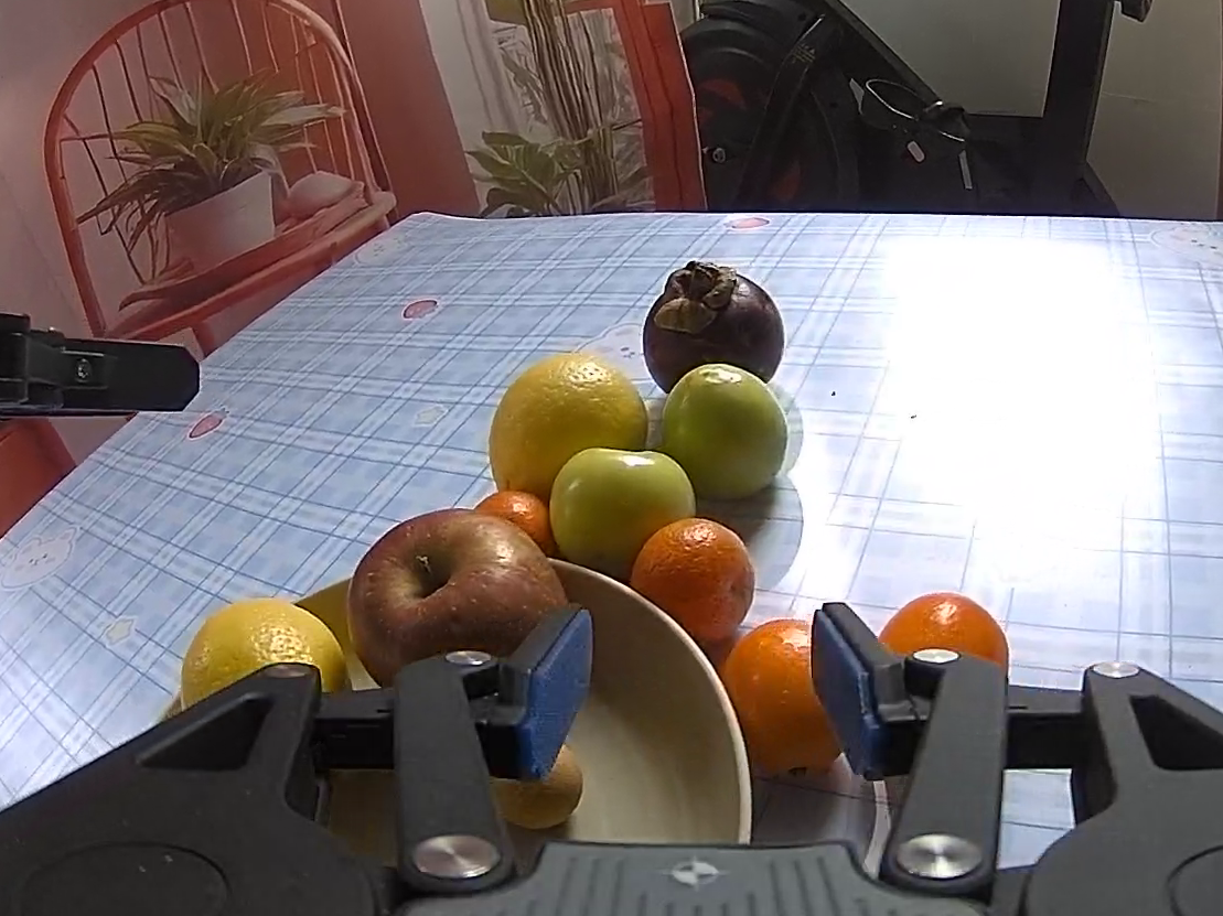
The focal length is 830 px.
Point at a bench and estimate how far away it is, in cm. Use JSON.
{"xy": [1199, 485], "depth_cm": 25.3}
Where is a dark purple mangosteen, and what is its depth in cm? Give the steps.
Location: (714, 336)
Endpoints: (642, 330), (779, 316)
Apparent size = √((779 - 642)² + (330 - 316)²) = 138 px
True size ≈ 5.7 cm
Distance from the camera = focal length · true size / apparent size = 830 · 5.7 / 138 = 34.3 cm
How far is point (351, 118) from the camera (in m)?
0.926
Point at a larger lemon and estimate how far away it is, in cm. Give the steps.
Location: (567, 419)
Endpoints: (489, 461), (632, 381)
Apparent size = √((632 - 489)² + (461 - 381)²) = 164 px
True size ≈ 6.0 cm
Distance from the camera = focal length · true size / apparent size = 830 · 6.0 / 164 = 30.4 cm
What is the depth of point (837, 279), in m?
0.443
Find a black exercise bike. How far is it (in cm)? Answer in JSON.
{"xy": [1076, 58], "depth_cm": 83.6}
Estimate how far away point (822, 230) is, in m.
0.504
